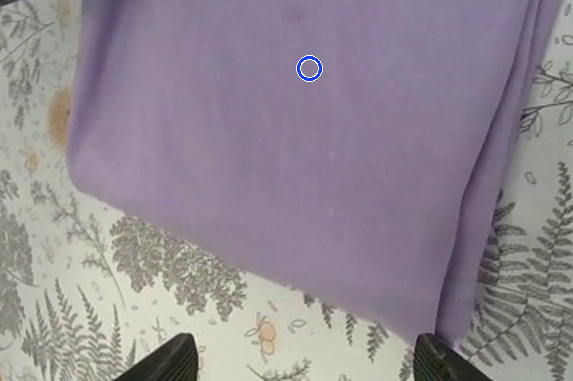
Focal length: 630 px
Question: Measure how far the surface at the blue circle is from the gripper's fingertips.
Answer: 6.2 in

